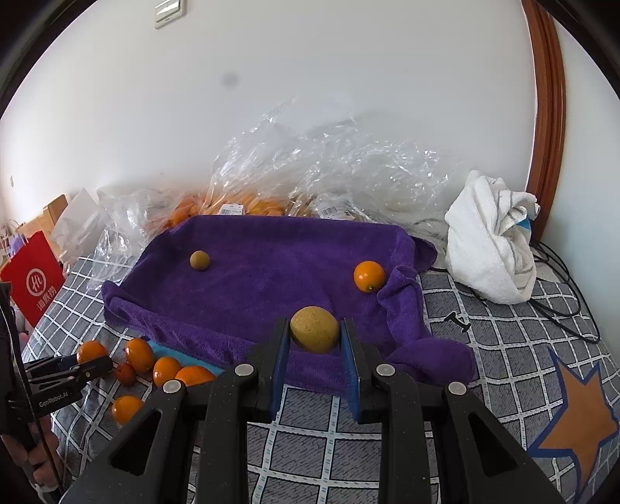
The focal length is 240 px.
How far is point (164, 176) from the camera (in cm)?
46.5
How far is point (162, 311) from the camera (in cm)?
23.7
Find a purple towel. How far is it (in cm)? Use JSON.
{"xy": [272, 266], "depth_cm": 29.6}
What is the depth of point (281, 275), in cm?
28.1
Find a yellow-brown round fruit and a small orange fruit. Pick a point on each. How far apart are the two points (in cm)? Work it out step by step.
Yellow-brown round fruit: pixel (315, 329), depth ≈ 10.9 cm
Small orange fruit: pixel (369, 275), depth ≈ 24.0 cm
Offset in the image plane ≈ 5.9 cm
Depth offset = 24.0 − 10.9 = 13.1 cm
Distance = √(offset in the image plane² + depth offset²) = √(5.9² + 13.1²) = 14.4 cm
